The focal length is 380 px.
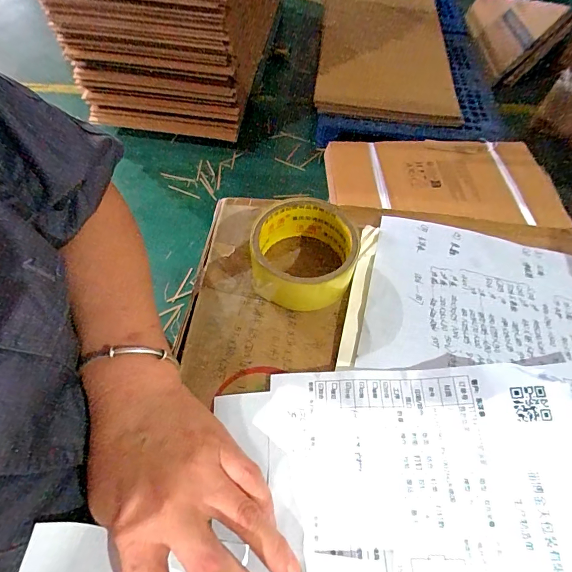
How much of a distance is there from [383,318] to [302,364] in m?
0.081

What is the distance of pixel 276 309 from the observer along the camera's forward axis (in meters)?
0.323

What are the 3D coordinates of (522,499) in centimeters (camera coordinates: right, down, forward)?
(15.0, 13.5, 23.8)

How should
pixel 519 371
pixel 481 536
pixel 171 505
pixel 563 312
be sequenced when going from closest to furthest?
pixel 171 505
pixel 481 536
pixel 519 371
pixel 563 312

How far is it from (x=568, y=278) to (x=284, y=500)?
31.6 centimetres

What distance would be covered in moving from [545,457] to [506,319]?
11.2cm

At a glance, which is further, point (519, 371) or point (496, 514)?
point (519, 371)

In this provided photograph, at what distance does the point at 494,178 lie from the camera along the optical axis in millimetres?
1275

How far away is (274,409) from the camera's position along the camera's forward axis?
0.275 metres

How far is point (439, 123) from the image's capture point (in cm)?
193.0

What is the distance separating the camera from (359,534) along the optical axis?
0.238 meters

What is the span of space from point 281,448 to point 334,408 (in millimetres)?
46

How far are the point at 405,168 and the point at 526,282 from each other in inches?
41.18

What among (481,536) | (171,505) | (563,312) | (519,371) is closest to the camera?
(171,505)

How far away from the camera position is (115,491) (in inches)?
8.51

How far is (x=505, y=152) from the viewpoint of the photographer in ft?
4.238

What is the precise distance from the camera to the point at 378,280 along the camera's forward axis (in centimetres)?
33.7

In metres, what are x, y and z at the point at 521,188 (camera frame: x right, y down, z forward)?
(0.857, -0.356, 1.366)

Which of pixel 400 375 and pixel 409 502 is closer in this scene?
pixel 409 502

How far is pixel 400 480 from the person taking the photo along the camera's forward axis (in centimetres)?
25.2

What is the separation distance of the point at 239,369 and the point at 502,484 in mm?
196

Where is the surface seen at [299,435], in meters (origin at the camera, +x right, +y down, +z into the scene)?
(0.010, 0.106, 0.265)

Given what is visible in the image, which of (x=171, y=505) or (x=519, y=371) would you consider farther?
(x=519, y=371)
